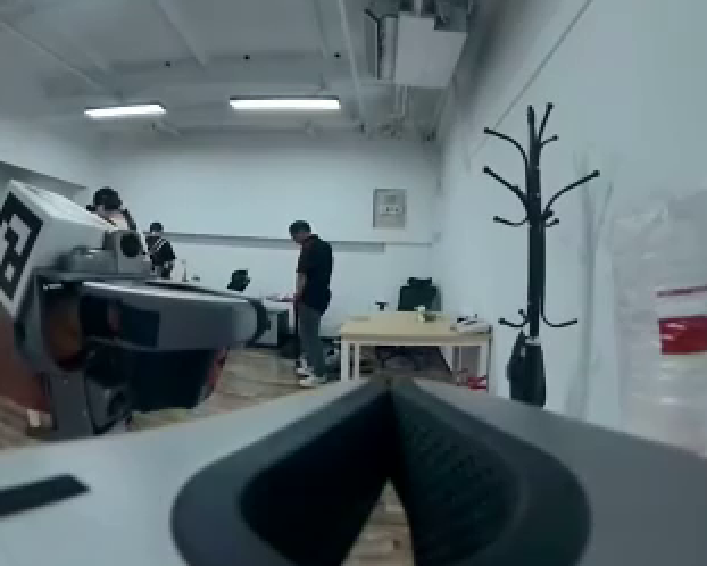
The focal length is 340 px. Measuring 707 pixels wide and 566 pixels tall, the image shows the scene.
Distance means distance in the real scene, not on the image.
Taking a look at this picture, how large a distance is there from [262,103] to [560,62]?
10.657 ft

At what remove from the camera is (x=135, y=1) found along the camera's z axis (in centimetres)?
231.6

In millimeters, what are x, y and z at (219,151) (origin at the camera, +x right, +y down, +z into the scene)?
(-2171, -2019, 5019)

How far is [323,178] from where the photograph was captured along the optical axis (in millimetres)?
4974

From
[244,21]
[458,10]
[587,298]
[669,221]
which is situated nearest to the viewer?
[669,221]

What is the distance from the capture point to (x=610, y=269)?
3.040 feet

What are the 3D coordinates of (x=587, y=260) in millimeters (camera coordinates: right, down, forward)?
(824, -53, 1060)

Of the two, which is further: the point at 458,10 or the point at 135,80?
the point at 135,80

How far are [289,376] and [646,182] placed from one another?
3597 millimetres

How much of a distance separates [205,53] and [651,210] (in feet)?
14.904

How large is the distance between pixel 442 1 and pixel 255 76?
253.4 cm

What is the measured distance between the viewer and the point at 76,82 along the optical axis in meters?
3.543

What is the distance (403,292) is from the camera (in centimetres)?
480.8

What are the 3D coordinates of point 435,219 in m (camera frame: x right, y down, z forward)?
(1.198, -0.913, 4.854)

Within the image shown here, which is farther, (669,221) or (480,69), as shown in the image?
(480,69)

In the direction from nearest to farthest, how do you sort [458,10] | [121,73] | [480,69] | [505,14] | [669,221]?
[669,221] → [505,14] → [458,10] → [480,69] → [121,73]

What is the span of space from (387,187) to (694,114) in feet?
14.955

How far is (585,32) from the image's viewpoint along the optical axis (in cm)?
88.4

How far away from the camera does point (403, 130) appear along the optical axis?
484.7cm

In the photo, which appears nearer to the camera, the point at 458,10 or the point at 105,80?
the point at 458,10

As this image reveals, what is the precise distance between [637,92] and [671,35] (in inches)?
7.89

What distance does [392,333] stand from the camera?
2.452m

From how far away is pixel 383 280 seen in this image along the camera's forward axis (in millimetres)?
5052
